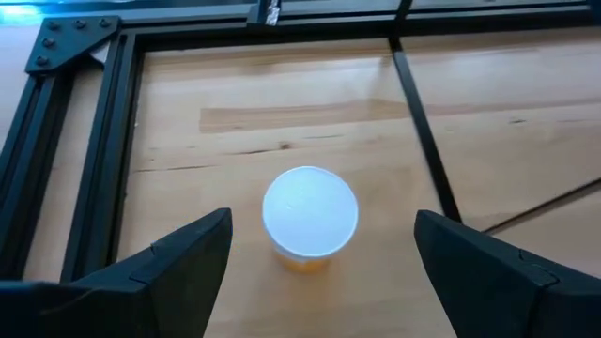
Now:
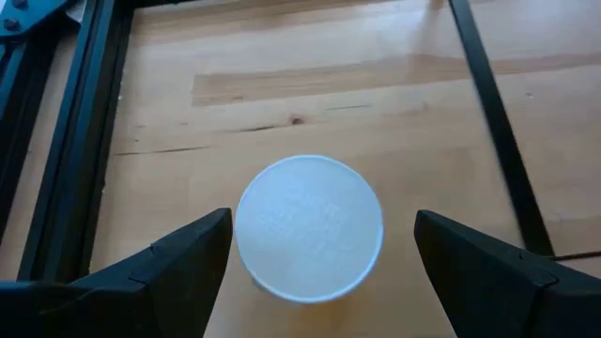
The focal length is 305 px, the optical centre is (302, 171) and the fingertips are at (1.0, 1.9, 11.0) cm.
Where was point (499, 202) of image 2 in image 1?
[432, 206]
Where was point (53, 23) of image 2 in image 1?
[78, 61]
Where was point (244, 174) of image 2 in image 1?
[244, 186]
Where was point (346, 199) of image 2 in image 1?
[337, 198]
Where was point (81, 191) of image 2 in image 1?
[111, 199]
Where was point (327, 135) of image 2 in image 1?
[309, 157]
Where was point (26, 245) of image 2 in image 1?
[68, 243]
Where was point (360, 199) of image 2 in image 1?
[345, 198]
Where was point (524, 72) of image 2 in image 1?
[448, 115]
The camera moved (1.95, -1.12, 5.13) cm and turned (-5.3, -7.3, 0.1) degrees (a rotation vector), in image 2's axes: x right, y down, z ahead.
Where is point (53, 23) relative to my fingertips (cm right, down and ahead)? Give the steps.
Same point in image 1: (78, 61)
Lens distortion: small
With the camera's turn undone = (78, 61) rotated by (5.3, 7.3, -0.1) degrees = (126, 39)
Shift in x = 126 - 53 = 73 px
Pixels from centre = 126 - 302 = -176 px
Depth = (focal length · move right - pixels from centre · move ahead) / shift = (305 · 1.95 - (-176) · 5.13) / 73 = (594.75 - (-902.88)) / 73 = 1497.63 / 73 = 20.5 cm
Right of the camera ≈ -17.0 cm
Down from the camera ≈ -10.1 cm
Offset = (right, down, depth) - fingertips = (-17.0, -10.1, 20.5) - (1.0, 1.9, 11.0) = (-18.0, -12.0, 9.5) cm
Between the fingers? no
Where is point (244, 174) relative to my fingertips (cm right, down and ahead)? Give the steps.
Same point in image 1: (244, 186)
Lens distortion: small
With the camera's turn undone = (244, 186) rotated by (5.3, 7.3, -0.1) degrees = (284, 158)
Shift in x = 284 - 244 = 40 px
Pixels from centre = 284 - 302 = -18 px
Depth = (focal length · move right - pixels from centre · move ahead) / shift = (305 · 1.95 - (-18) · 5.13) / 40 = (594.75 - (-92.34)) / 40 = 687.09 / 40 = 17.2 cm
Right of the camera = (x - centre x) · depth / focal length = (244 - 302) · 17.2 / 305 = -3.3 cm
Down from the camera = (y - centre y) · depth / focal length = (174 - 171) · 17.2 / 305 = 0.2 cm
Offset = (right, down, depth) - fingertips = (-3.3, 0.2, 17.2) - (1.0, 1.9, 11.0) = (-4.3, -1.7, 6.2) cm
Between the fingers? no
